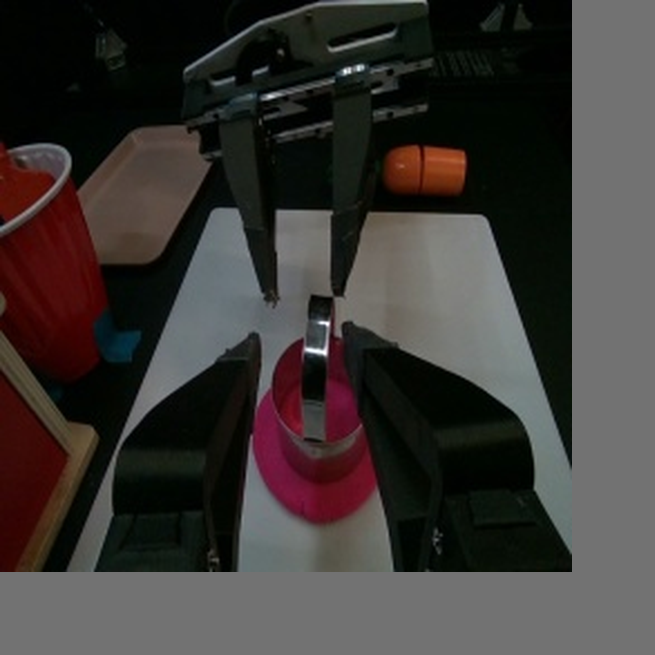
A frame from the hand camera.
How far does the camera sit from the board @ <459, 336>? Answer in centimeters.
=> It's roughly 25.6 centimetres from the lens.
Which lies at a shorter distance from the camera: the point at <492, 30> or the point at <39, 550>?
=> I'd say the point at <39, 550>.
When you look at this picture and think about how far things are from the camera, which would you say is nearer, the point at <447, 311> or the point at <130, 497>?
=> Pretty sure it's the point at <130, 497>.
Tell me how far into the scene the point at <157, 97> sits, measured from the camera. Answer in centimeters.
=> Maybe 57.1 centimetres.
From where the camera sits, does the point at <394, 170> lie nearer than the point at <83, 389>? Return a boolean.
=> false
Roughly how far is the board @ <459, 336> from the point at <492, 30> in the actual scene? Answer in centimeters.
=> Estimated: 50.6 centimetres.
